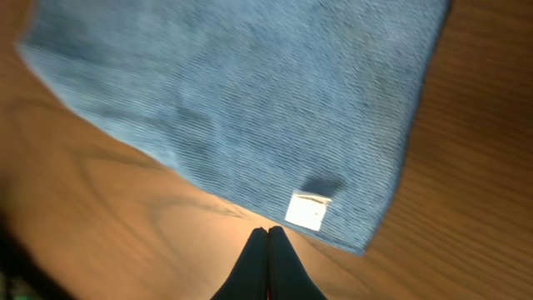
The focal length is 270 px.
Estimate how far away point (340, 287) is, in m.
0.177
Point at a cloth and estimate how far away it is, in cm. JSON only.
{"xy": [258, 91], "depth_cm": 17.4}
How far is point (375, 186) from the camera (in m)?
0.157
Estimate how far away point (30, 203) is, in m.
0.301
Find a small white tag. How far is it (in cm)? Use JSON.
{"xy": [308, 205], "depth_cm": 17.4}
